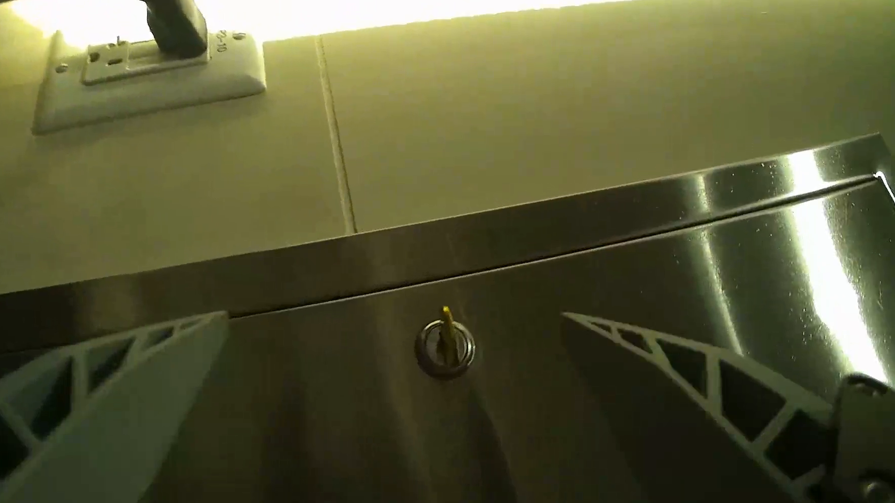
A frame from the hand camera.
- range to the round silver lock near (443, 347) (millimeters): 182
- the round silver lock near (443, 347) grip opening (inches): 1
